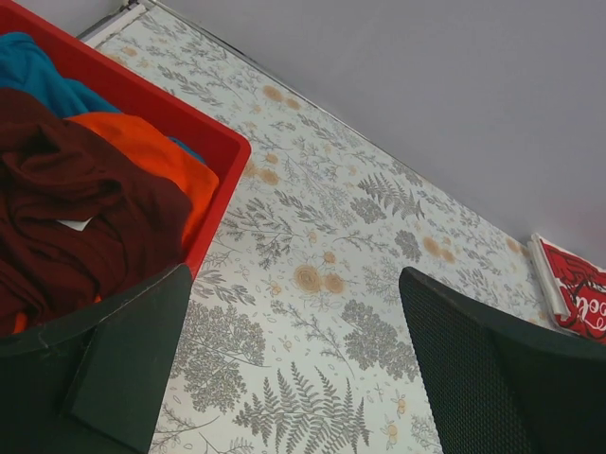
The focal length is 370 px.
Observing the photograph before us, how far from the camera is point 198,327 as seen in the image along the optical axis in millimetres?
368

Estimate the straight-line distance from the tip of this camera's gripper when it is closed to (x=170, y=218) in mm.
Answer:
214

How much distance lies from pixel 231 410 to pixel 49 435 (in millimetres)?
301

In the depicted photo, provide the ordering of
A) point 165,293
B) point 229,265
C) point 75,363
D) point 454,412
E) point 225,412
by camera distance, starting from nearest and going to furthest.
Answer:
1. point 75,363
2. point 454,412
3. point 165,293
4. point 225,412
5. point 229,265

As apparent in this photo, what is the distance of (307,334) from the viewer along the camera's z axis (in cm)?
42.7

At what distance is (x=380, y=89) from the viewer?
695mm

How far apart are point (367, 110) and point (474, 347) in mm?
702

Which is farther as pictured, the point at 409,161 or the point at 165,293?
the point at 409,161

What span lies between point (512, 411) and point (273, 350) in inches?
13.52

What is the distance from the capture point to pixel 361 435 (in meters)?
0.395

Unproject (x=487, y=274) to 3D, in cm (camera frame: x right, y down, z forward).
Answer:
(36.2, 8.4, 69.8)

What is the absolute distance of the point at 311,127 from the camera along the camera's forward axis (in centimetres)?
65.7

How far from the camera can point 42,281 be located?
0.898 ft

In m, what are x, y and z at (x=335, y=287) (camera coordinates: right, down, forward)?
(0.053, 0.074, 0.487)

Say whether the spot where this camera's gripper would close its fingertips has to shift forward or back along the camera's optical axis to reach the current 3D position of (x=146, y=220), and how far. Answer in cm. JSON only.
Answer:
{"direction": "forward", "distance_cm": 18.4}

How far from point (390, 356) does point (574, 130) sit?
56.1 centimetres

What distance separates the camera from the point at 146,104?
0.413 meters

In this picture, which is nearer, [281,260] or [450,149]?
[281,260]

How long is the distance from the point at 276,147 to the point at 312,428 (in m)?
0.392

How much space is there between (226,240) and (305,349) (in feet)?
0.505

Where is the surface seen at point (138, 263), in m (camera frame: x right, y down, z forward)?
(-0.136, 0.029, 0.322)

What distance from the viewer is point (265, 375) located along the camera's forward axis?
0.376 meters

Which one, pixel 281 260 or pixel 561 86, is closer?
pixel 281 260

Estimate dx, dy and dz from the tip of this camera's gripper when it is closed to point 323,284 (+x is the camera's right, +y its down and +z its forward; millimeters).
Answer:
(37, 51, 330)

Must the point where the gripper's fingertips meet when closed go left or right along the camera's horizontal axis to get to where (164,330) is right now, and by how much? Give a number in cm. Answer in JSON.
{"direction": "left", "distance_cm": 4.2}

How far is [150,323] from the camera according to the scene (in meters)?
0.110

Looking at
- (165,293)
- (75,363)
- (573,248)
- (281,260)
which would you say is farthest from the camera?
(573,248)
